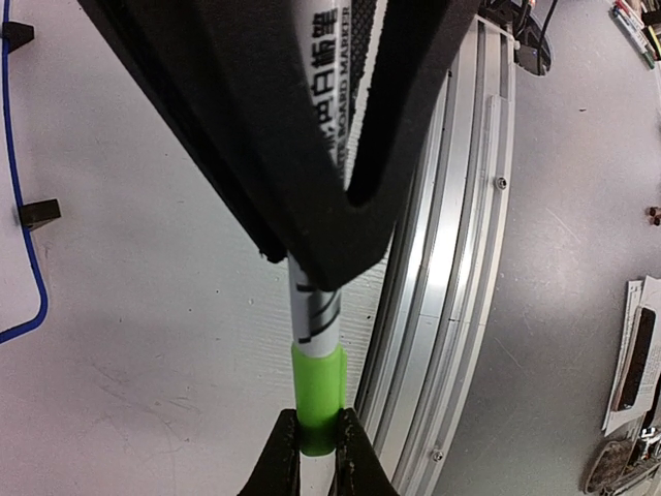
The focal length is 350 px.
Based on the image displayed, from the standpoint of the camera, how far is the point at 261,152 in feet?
0.120

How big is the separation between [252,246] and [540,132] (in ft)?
0.983

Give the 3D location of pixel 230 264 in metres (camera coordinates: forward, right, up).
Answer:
(0.231, -0.061, -0.015)

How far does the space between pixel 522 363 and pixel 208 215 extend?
30.8 centimetres

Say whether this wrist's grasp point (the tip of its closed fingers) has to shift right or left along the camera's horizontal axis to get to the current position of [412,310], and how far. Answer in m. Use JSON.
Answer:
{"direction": "right", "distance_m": 0.068}

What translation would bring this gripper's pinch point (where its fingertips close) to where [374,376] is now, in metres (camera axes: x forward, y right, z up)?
(0.158, 0.040, -0.051)

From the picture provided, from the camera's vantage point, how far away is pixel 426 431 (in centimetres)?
25.9

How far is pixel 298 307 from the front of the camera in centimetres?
6.4

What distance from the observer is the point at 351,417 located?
8.4 centimetres

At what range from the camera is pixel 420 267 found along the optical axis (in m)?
0.259

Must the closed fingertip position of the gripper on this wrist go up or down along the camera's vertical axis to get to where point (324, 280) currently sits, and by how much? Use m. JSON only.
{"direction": "up", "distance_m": 0.046}

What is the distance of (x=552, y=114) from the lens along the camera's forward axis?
0.306 meters

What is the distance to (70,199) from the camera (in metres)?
0.201

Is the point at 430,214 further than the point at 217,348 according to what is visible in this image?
Yes

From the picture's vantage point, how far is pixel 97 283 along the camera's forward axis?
0.677 feet

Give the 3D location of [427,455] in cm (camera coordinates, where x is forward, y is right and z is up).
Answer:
(25.9, 9.2, -18.6)

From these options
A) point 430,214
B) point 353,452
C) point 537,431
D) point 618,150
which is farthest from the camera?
point 618,150

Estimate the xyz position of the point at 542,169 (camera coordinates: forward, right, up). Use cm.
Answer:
(29.7, 21.9, 7.1)

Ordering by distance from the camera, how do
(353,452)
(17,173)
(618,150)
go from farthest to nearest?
(618,150) > (17,173) > (353,452)

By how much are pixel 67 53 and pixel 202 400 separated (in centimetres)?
28.4

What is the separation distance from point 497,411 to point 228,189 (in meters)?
0.338

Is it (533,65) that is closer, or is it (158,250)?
(158,250)

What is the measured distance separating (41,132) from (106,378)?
186 millimetres

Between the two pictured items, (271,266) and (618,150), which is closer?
(271,266)

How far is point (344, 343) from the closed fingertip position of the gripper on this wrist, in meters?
0.161

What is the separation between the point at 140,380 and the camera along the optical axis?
0.698 ft

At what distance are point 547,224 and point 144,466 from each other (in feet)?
1.367
